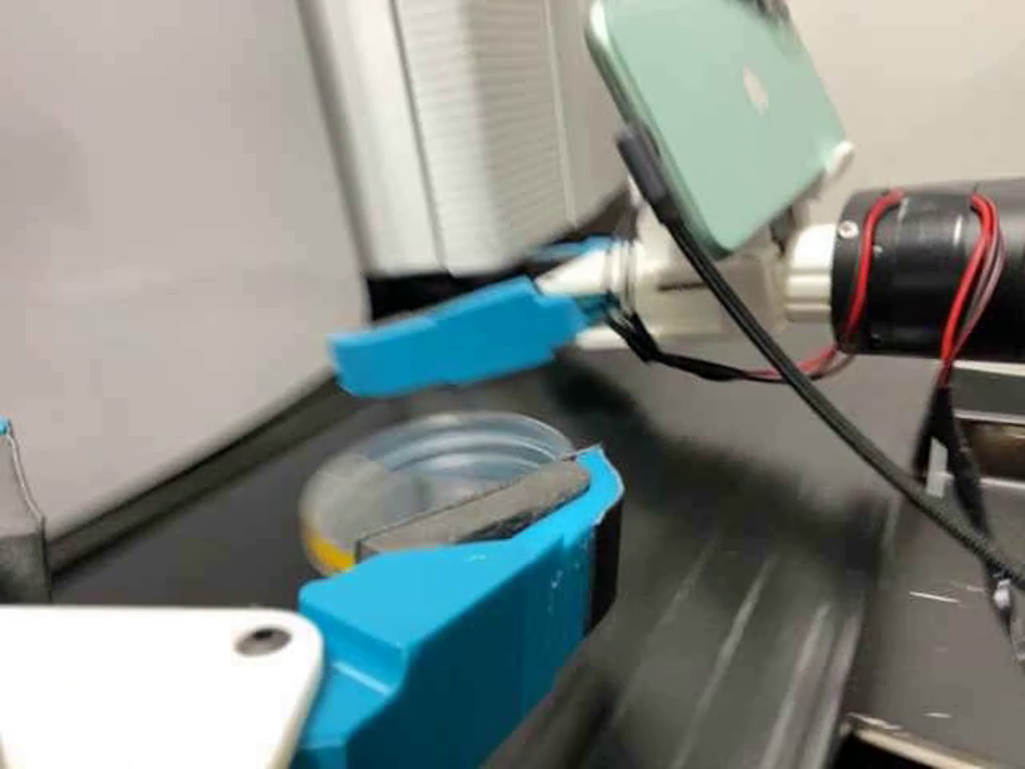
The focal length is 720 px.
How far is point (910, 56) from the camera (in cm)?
58.2
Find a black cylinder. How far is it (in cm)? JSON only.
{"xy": [926, 236], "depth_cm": 22.4}
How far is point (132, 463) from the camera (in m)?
0.310
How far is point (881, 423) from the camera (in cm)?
28.5
